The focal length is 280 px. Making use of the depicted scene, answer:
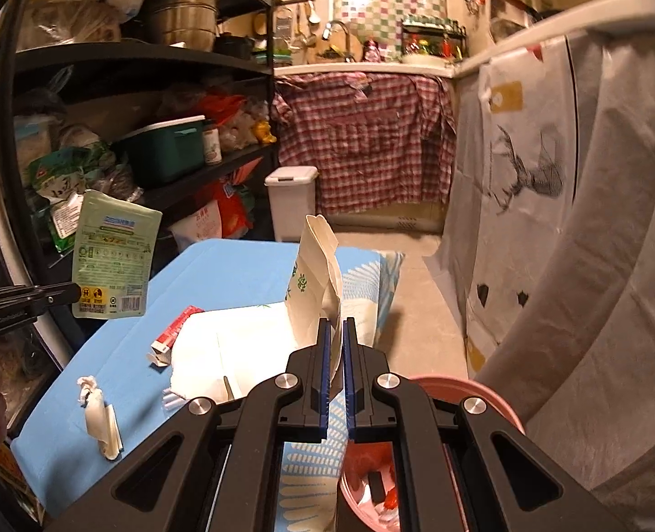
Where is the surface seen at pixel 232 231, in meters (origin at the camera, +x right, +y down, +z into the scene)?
(-0.368, -0.134, 1.033)

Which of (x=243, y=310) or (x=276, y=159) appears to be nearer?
(x=243, y=310)

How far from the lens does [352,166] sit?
1215 mm

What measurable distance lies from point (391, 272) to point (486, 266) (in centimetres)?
23.1

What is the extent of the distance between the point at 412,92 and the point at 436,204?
1.785 ft

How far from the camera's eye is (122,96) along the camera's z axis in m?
0.66

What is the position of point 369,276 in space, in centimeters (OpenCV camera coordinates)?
(8.0, 2.0, 52.9)

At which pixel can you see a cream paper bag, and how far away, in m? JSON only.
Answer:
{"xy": [311, 275], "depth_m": 0.155}

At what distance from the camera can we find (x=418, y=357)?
0.73 m

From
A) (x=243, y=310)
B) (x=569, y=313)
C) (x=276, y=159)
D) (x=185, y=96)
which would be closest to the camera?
(x=243, y=310)

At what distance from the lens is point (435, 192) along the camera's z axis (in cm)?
121.3

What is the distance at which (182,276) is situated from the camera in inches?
21.34

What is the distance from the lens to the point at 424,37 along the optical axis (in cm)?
116.5

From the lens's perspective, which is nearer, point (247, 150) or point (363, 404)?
point (363, 404)

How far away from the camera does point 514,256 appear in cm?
45.7

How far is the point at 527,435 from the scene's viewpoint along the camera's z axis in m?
0.30

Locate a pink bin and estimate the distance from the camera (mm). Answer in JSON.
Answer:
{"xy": [472, 390], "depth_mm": 338}

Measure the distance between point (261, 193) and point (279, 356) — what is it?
4.194 ft

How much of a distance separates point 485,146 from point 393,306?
59.6 cm
